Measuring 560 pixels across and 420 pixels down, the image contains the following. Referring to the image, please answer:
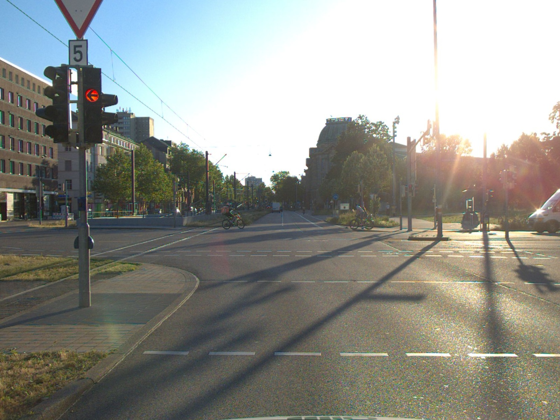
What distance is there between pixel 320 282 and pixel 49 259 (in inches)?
377

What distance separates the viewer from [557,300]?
9.43 m

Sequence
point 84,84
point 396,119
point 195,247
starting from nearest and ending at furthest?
point 84,84 → point 195,247 → point 396,119

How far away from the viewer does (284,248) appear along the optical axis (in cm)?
2109

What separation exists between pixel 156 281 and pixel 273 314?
4276 mm

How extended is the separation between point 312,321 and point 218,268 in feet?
22.4

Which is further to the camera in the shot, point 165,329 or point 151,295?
point 151,295

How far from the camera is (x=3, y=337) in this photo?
6762 mm

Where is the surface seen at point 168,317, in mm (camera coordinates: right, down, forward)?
(-1542, 1425, 7923)

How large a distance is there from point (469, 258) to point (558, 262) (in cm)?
249

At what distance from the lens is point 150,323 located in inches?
294

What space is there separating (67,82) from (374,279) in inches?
285

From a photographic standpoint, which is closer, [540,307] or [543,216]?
[540,307]

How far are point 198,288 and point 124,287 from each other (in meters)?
1.39

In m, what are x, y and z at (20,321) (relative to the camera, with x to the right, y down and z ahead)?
(-3.50, 1.43, 7.77)

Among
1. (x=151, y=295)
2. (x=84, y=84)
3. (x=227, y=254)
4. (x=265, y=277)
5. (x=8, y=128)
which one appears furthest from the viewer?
(x=8, y=128)

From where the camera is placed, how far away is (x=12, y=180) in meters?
79.5

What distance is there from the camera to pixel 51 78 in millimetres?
8358

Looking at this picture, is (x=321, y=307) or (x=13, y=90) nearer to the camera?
(x=321, y=307)

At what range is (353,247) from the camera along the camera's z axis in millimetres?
21679

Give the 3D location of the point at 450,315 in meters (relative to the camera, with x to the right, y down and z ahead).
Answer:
(2.48, 1.46, 8.11)

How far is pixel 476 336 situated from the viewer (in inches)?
263

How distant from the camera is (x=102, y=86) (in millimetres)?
8522
